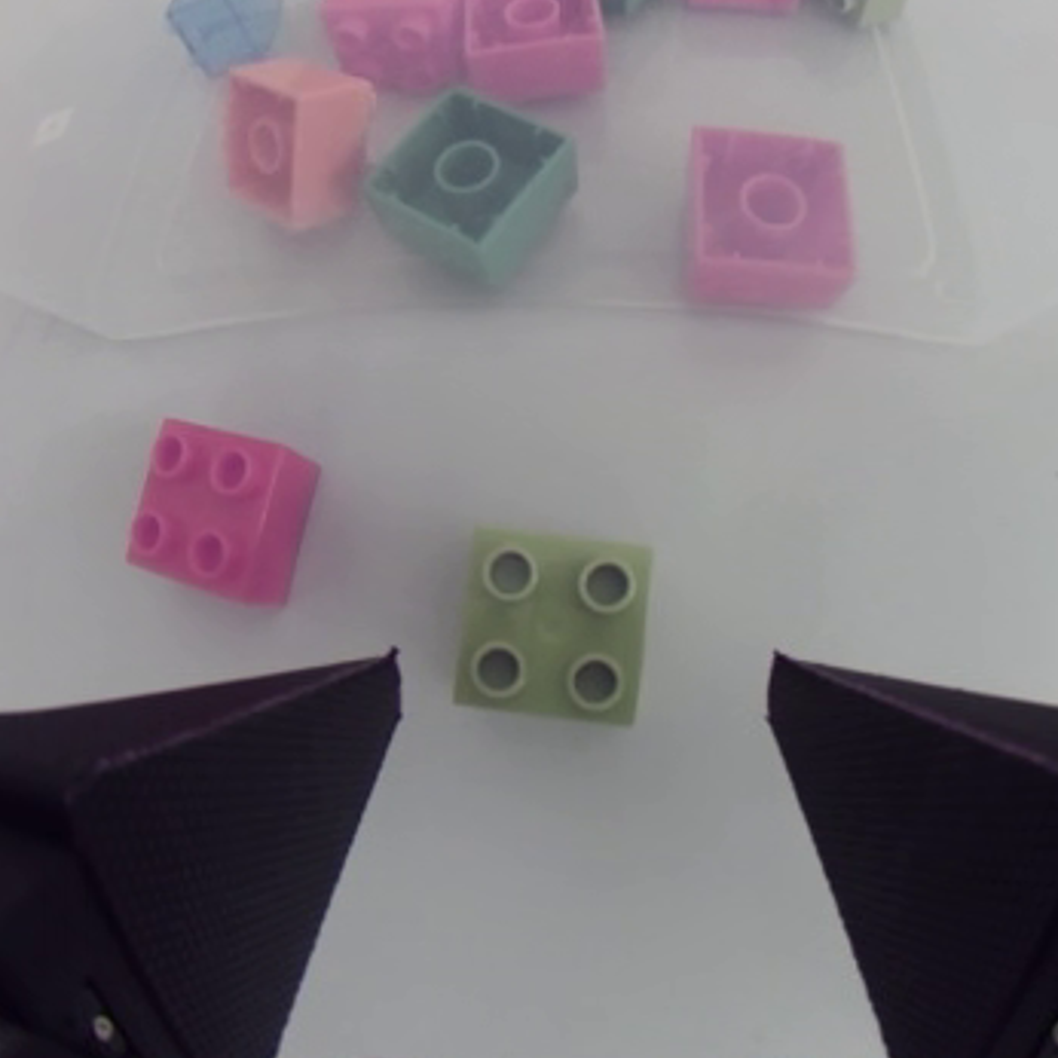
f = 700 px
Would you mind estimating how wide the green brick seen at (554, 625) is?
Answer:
3.0 centimetres or so.
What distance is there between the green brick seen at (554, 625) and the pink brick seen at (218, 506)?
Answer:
About 6.8 centimetres apart.
